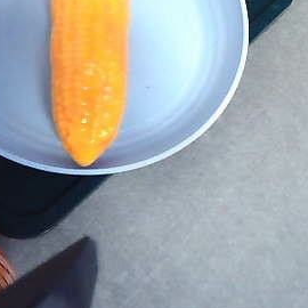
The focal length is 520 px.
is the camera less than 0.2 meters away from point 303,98 No.
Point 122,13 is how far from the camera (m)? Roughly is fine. I'd estimate 0.32 meters.
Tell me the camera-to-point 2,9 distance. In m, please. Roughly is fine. I'd estimate 0.35 meters.
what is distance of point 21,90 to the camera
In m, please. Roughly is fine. Point 21,90 sits about 0.34 meters away.
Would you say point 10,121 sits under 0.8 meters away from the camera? Yes.
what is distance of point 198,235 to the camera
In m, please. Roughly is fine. Roughly 0.34 meters.
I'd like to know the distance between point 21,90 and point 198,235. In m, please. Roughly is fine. Roughly 0.14 meters.
